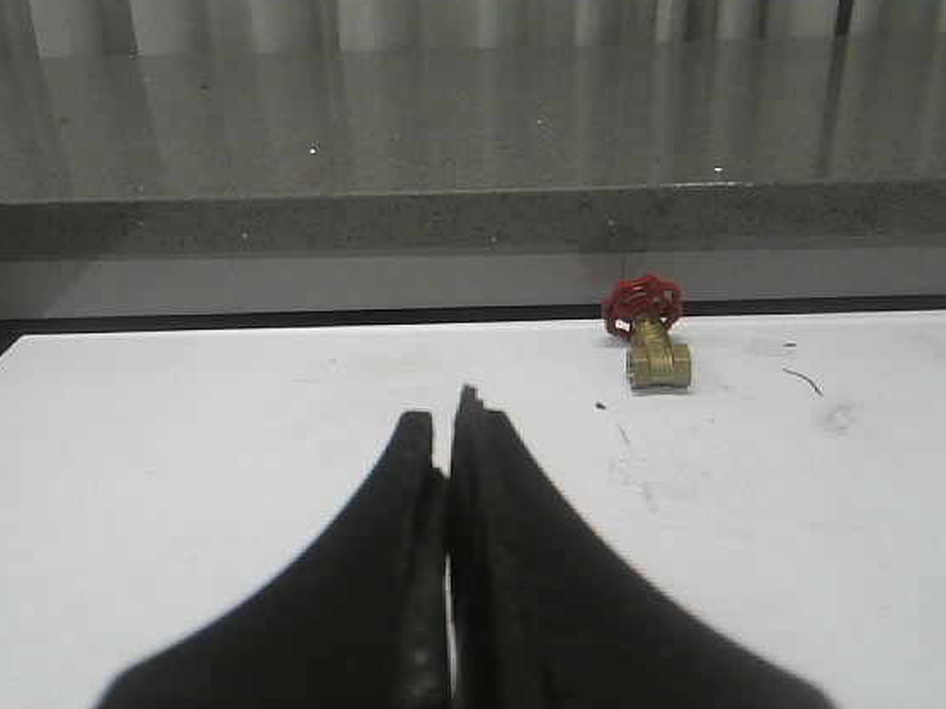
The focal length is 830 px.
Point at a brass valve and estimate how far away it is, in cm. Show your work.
Pixel: (657, 361)
Edge pixels: (632, 350), (688, 350)
Size in pixels = 688 − 632 = 56 px
Physical size ≈ 3.2 cm
Depth = focal length × physical size ÷ size in pixels = 830 × 3.2 ÷ 56 = 47.4 cm
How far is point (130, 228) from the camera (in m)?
0.558
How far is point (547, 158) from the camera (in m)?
0.603
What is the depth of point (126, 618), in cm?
34.5
